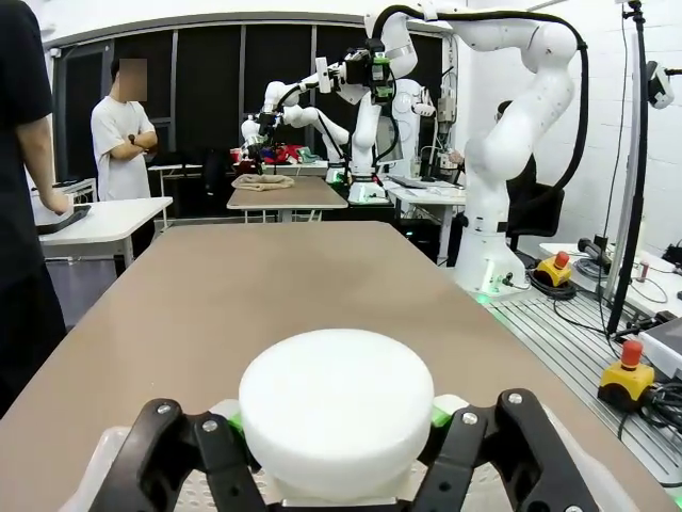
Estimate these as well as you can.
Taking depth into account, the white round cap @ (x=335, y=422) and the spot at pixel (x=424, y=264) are 26 inches apart.
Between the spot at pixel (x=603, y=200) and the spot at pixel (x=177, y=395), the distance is 121 inches.
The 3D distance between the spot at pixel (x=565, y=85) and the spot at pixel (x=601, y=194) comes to 89 inches.
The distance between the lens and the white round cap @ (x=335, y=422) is 4 inches.
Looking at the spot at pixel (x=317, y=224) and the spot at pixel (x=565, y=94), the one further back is the spot at pixel (x=317, y=224).
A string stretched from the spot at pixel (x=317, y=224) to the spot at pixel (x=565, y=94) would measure 28 inches.
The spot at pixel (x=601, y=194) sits 97 inches from the camera.
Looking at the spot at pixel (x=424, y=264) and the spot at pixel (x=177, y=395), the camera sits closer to the spot at pixel (x=177, y=395).
